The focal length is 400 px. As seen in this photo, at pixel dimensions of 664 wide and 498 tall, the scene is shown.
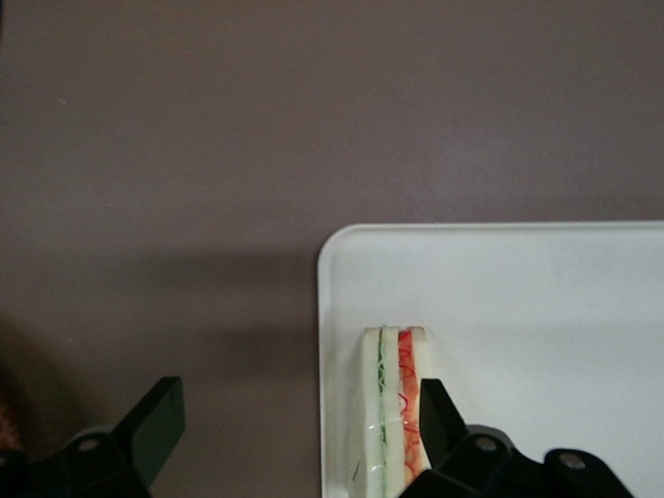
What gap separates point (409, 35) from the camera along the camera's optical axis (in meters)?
0.305

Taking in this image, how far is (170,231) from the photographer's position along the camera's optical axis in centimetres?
32.7

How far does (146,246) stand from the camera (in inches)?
12.97

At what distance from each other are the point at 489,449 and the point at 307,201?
0.245 metres

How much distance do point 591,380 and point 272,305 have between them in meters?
0.265

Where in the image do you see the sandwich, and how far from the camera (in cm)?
(389,410), 28.1 cm

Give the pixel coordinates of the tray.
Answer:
(540, 302)

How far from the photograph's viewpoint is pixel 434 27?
0.995 ft

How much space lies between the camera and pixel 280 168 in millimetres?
318

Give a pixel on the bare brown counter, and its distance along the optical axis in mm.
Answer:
[209,134], 318 mm

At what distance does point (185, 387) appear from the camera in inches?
13.39

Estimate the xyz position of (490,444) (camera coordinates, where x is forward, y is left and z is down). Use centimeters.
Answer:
(10.2, -4.0, 4.9)

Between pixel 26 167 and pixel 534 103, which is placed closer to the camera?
pixel 534 103

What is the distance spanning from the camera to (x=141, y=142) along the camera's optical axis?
32.1cm

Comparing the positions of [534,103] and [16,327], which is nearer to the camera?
[534,103]

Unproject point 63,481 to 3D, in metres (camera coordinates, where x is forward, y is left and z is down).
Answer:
(0.093, 0.063, 0.053)

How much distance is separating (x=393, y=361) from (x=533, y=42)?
0.263 metres

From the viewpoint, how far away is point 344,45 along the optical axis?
30.7 cm

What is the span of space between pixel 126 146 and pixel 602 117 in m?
0.372
